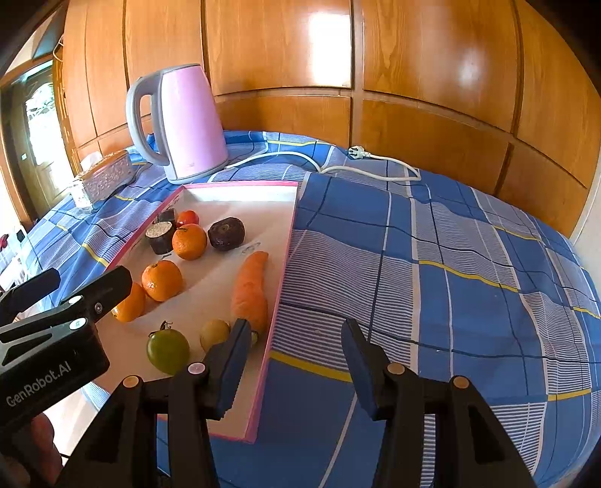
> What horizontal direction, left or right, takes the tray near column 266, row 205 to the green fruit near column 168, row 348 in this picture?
Left
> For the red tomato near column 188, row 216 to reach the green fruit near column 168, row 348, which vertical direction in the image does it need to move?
Down
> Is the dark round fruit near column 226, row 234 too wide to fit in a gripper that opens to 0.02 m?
Yes
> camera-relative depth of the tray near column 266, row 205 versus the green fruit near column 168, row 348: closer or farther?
Farther
